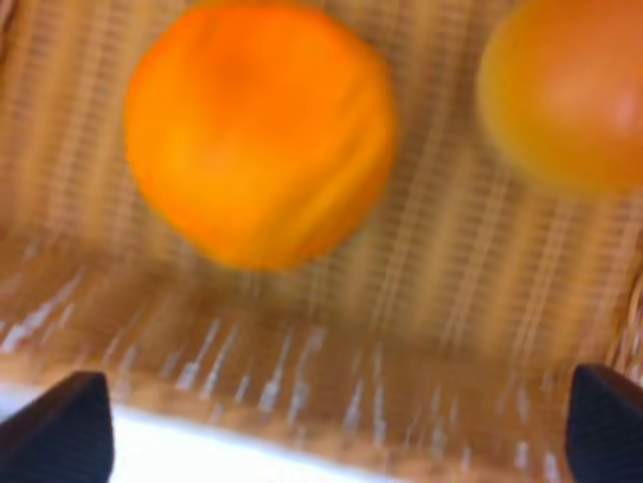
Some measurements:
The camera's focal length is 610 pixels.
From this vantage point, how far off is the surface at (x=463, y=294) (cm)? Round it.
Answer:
23 cm.
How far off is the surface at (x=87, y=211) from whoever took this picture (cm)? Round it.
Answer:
23 cm.
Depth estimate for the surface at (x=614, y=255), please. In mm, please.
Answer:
226 mm.
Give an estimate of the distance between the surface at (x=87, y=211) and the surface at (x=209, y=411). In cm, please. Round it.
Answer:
10 cm.
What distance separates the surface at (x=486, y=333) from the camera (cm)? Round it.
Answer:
23 cm.
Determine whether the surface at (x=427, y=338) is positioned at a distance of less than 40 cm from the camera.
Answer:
Yes.
